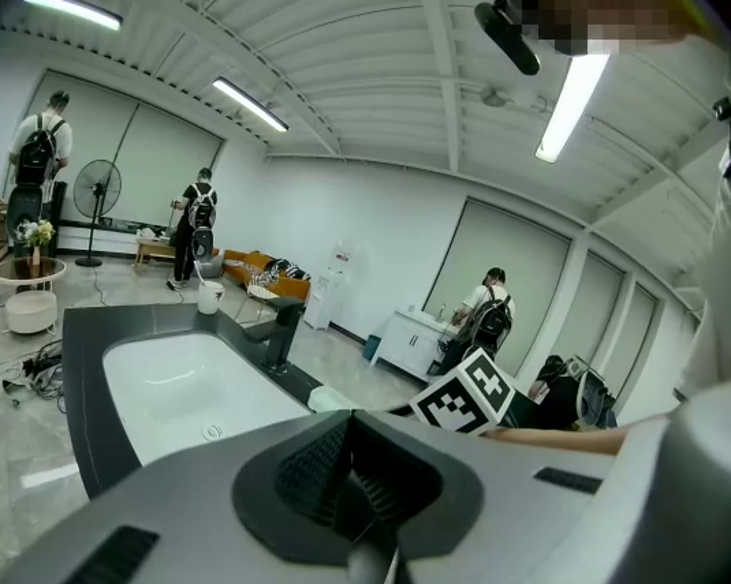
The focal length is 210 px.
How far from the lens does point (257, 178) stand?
3896mm

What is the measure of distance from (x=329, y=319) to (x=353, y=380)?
1.270 meters

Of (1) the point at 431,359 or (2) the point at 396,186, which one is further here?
(2) the point at 396,186

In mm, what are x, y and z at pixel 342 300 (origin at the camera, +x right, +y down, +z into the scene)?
(-356, 134, 3150)

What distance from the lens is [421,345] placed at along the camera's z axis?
222.4 cm

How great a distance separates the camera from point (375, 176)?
10.066 ft

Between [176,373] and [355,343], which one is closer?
[176,373]

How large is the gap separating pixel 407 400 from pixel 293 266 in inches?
101.89

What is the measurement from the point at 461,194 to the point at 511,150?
3.011ft

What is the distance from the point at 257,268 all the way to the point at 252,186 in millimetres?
2106

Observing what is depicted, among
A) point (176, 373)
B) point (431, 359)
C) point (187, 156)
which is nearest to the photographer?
point (176, 373)

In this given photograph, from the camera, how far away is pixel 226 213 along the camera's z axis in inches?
140.45

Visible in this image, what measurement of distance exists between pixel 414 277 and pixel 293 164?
3.242 m

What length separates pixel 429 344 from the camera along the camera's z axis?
219.6 cm

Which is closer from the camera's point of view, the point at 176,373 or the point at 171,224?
the point at 176,373

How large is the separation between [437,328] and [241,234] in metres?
4.262

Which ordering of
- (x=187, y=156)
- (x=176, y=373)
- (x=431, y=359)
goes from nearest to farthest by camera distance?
(x=176, y=373) < (x=431, y=359) < (x=187, y=156)

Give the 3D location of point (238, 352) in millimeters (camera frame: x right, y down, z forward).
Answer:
(-321, 151, 450)

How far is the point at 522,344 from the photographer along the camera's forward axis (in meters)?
2.365

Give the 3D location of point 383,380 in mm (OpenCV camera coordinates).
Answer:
(210, 980, 2174)

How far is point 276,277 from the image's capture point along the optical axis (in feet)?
9.713

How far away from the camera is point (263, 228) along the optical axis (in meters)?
3.807

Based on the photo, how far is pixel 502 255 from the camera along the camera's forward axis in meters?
2.516
